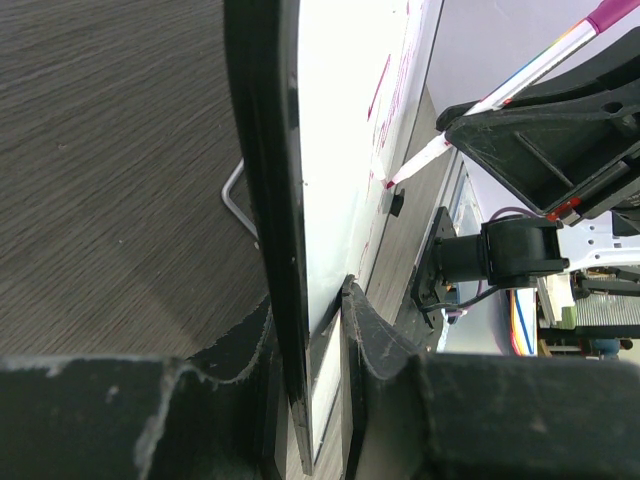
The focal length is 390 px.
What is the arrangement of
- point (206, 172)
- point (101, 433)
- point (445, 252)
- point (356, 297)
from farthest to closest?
1. point (445, 252)
2. point (206, 172)
3. point (356, 297)
4. point (101, 433)

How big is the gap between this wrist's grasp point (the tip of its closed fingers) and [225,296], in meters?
0.112

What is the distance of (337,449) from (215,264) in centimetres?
18.5

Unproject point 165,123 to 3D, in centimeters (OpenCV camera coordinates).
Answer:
(-9.1, -6.9, 22.7)

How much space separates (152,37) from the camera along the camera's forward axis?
8.98 inches

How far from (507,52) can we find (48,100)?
65.4 cm

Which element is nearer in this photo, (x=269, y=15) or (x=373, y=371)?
(x=269, y=15)

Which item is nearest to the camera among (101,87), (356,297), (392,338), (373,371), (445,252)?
(373,371)

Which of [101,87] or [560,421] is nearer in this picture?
[560,421]

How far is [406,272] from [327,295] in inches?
14.65

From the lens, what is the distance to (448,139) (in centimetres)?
21.7

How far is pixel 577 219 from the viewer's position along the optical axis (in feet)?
0.761

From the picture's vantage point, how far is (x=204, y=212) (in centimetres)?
24.1

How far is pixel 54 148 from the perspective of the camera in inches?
6.96

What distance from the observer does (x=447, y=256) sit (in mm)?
524

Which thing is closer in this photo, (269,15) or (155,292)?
(269,15)

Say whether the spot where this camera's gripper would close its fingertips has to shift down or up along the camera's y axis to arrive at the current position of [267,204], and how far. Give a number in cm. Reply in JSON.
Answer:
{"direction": "up", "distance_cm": 2.4}

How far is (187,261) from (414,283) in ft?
1.063

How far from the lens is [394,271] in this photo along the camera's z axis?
446 mm

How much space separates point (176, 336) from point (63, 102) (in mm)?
128

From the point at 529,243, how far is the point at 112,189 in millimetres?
435

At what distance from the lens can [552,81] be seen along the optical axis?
22.7 centimetres

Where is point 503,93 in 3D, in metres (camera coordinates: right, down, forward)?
(0.097, -0.079, 0.208)

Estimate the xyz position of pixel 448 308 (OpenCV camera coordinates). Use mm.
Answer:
(180, 94, 554)

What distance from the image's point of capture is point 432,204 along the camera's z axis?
590mm

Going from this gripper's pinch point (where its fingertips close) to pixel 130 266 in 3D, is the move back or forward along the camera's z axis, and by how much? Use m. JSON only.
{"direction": "forward", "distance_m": 0.049}

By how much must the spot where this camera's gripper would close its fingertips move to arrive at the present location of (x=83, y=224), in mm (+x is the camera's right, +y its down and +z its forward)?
(-108, -27, 33)
